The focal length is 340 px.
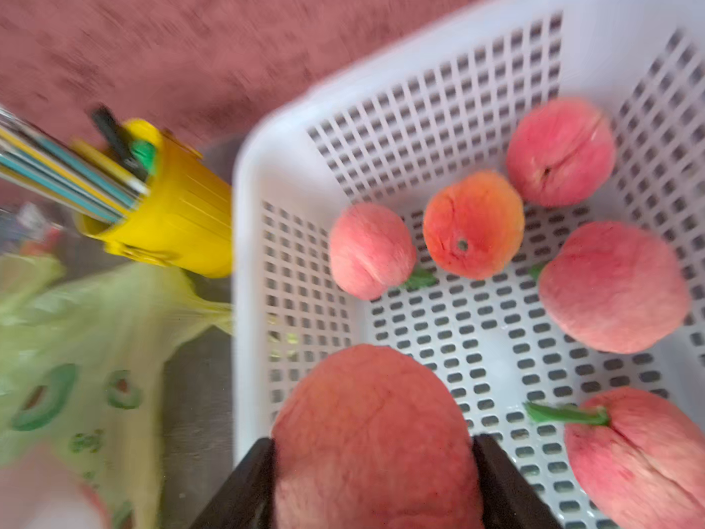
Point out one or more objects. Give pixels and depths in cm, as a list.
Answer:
- small peach [473, 224]: 20.6 cm
- big peach [374, 456]: 7.8 cm

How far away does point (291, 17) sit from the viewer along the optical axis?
0.300 m

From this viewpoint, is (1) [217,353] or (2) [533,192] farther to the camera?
(1) [217,353]

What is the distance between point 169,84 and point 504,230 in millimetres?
364

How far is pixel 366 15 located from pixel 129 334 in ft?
1.177

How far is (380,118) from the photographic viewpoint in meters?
0.234

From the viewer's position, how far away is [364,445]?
80mm

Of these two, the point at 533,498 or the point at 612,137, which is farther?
the point at 612,137

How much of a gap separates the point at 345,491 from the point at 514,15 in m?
0.238

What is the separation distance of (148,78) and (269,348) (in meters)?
0.318

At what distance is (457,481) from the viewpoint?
0.079 meters

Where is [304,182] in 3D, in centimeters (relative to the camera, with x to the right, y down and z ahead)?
(-3.6, -5.9, 26.3)

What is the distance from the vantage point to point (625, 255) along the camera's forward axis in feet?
0.551

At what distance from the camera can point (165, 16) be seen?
0.301 metres

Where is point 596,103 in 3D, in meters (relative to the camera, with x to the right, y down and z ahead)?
(0.156, -0.096, 0.210)

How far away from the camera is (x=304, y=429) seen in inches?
3.43

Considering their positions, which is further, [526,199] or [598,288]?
[526,199]

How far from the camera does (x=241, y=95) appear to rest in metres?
0.378
